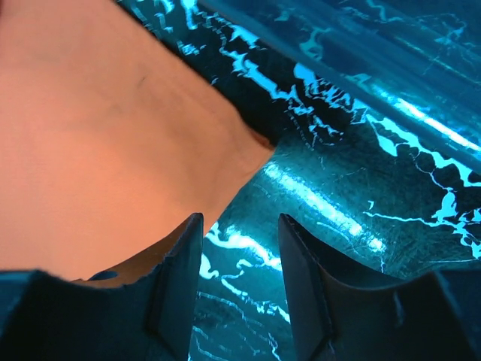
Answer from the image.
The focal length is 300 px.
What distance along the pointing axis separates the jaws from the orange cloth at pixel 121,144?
Approx. 8.8 centimeters.
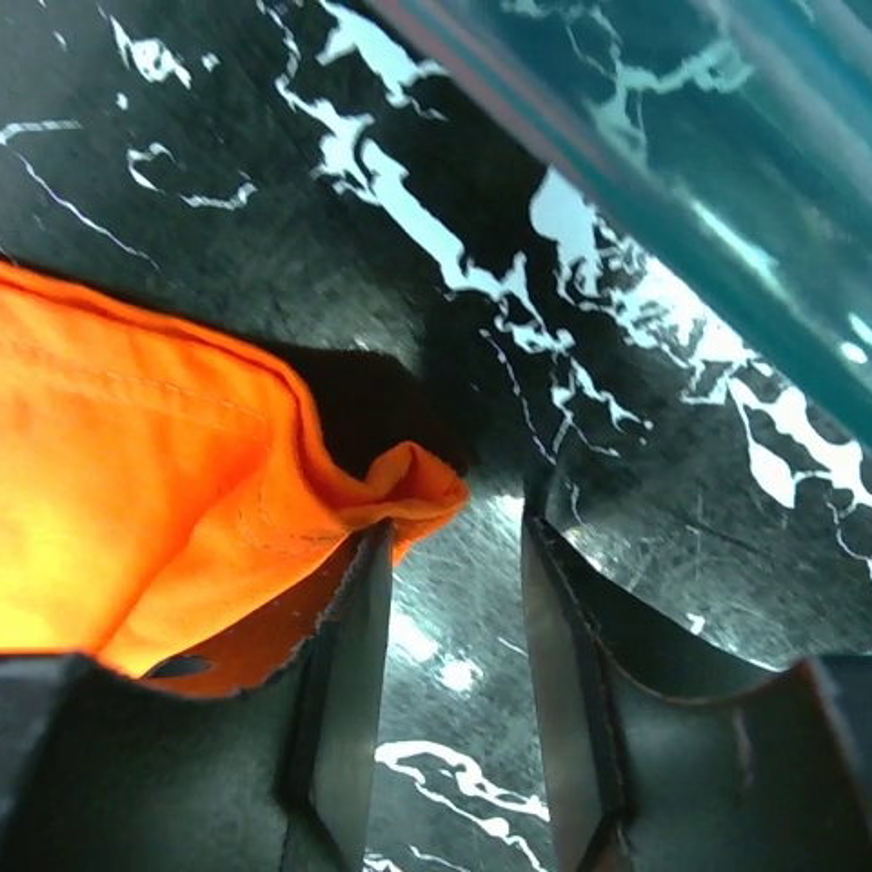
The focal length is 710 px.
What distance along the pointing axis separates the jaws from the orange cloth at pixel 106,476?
Approx. 1.2 centimeters.
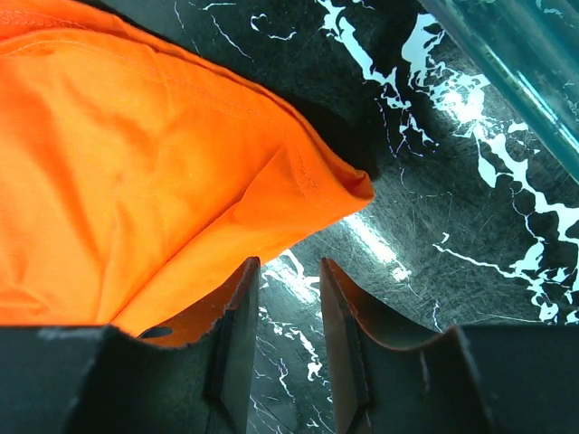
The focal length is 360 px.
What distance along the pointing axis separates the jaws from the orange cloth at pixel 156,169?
Approx. 8.4 centimeters.
